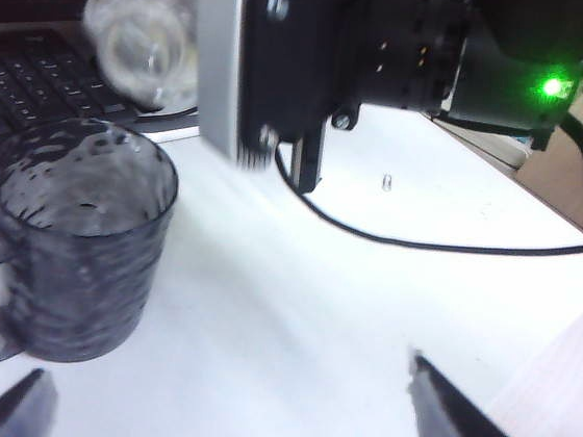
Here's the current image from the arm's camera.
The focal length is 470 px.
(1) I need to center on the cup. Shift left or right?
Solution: left
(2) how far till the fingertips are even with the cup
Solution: 0.081 m
